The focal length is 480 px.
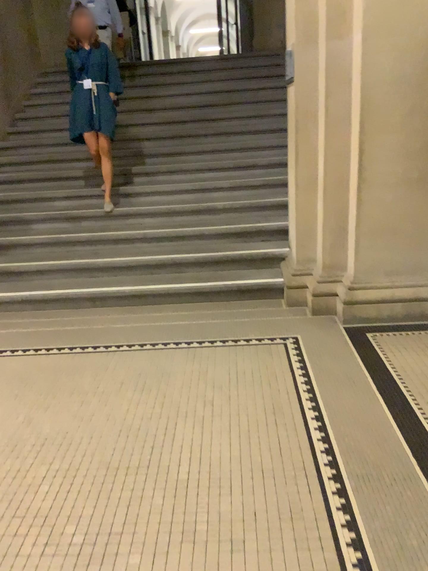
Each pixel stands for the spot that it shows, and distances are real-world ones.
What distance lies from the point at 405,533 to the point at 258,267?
2518 mm

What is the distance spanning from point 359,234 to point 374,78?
96 centimetres

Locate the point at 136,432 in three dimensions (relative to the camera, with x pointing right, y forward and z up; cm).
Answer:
(-37, 229, -74)

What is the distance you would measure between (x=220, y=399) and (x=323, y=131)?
1.86 m

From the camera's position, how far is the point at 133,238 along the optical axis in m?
4.33

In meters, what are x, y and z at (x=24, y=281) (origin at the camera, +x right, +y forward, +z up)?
(-1.62, 4.10, -0.02)

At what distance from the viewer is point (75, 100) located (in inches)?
169

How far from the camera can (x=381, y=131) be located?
9.65ft

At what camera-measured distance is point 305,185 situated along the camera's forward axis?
3.45 m

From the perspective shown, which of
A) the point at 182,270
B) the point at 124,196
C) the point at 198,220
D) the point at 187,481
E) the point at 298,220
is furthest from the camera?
the point at 124,196

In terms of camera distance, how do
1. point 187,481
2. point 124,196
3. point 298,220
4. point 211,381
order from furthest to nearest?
point 124,196, point 298,220, point 211,381, point 187,481

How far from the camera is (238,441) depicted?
2184 mm

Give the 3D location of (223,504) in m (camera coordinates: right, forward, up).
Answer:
(0.04, 1.83, -0.86)

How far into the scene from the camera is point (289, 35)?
320cm

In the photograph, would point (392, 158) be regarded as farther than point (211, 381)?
Yes

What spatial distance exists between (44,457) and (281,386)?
1232mm

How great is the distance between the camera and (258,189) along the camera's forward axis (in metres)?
4.75

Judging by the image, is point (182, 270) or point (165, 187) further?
point (165, 187)

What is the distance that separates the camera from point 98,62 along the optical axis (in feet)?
13.9

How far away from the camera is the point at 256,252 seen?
4.09 metres

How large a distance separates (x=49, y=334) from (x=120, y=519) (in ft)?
6.25

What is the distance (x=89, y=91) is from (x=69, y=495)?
11.5 feet

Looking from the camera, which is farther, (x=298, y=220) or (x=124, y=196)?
(x=124, y=196)
